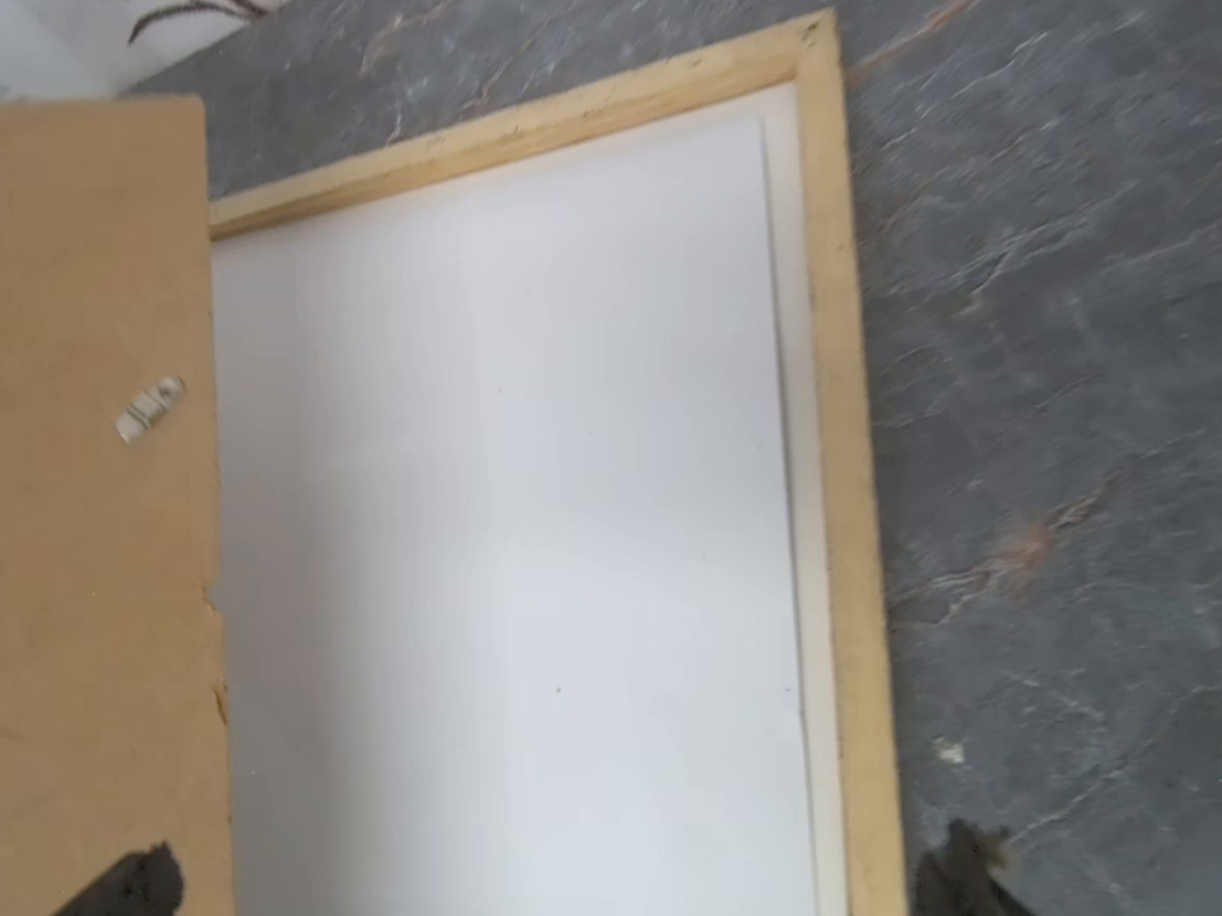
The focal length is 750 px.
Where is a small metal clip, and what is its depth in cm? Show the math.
Position in the image: (166, 394)
Edge pixels: (119, 434), (178, 379)
Size in pixels = √((178 - 119)² + (434 - 379)²) = 81 px
Real size ≈ 2.2 cm
Depth = focal length · real size / size in pixels = 750 · 2.2 / 81 = 20.4 cm
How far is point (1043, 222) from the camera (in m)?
0.234
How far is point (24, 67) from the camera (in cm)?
49.9
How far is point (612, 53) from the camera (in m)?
0.321
